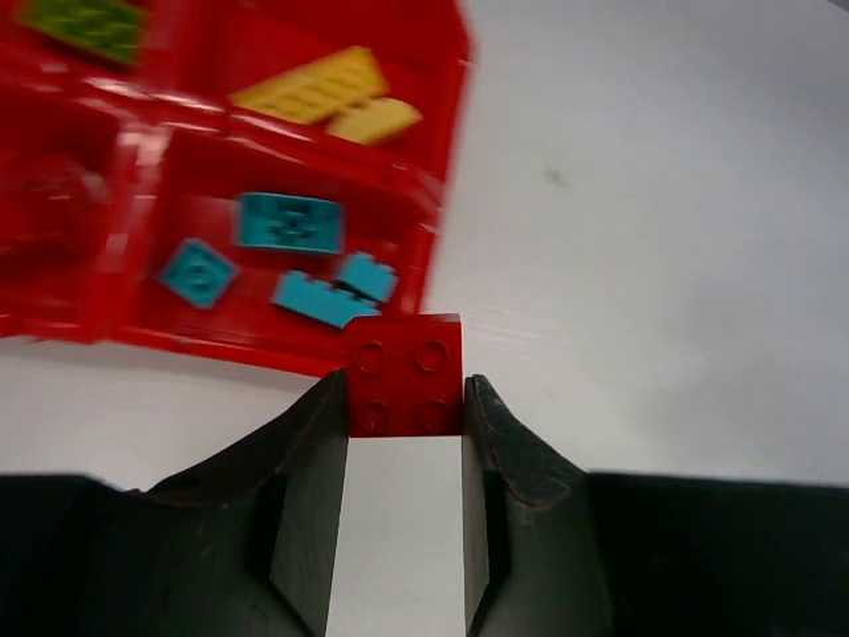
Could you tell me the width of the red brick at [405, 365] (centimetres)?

3.0

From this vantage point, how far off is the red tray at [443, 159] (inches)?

13.2

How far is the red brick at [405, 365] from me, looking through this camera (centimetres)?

13.8

